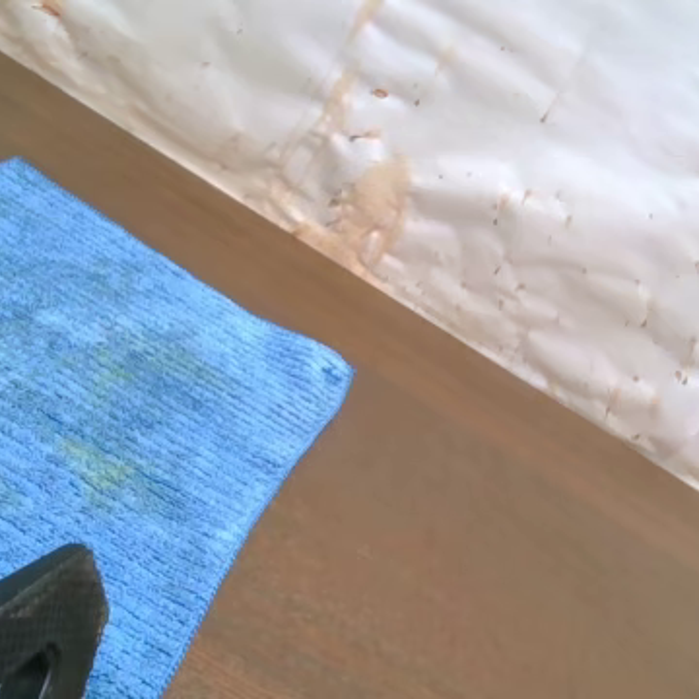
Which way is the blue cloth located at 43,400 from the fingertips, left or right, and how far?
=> Left by 185 mm.
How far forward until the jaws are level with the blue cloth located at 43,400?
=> 185 mm.
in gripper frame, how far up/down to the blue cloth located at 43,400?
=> Down by 87 mm.
